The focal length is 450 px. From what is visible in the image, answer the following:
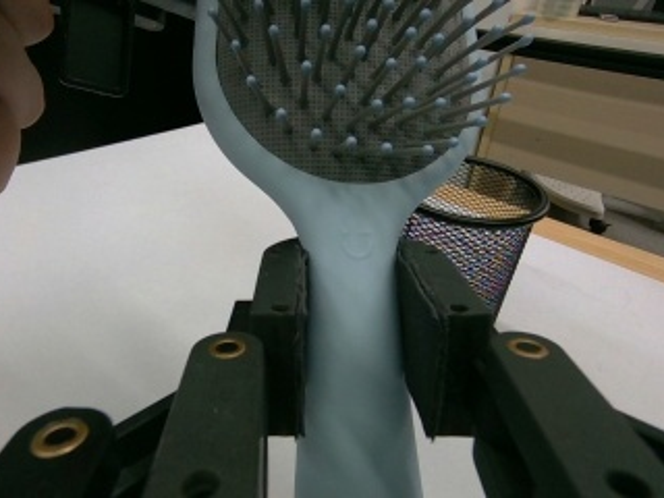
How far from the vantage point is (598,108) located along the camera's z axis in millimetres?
1243

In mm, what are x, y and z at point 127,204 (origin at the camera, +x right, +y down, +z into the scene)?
(-182, -40, 392)

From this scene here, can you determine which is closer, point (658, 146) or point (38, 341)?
point (38, 341)

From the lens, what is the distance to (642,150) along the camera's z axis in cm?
122.7

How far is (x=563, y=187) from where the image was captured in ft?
6.09

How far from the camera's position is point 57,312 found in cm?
26.9

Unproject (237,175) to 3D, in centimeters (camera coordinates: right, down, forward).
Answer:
(-9.9, -7.7, 47.0)

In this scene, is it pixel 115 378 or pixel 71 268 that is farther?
pixel 71 268

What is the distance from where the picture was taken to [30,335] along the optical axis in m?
0.25

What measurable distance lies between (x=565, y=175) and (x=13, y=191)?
140.0 centimetres

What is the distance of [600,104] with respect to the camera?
4.050 ft

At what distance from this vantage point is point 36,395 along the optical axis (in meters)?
0.22

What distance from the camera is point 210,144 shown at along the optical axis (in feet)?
1.77

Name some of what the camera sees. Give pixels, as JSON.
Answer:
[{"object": "pale blue hairbrush", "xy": [360, 156]}]

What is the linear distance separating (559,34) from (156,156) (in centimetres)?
108.8

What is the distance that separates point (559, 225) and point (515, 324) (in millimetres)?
224

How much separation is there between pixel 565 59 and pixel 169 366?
1042 mm

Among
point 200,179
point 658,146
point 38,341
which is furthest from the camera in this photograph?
point 658,146
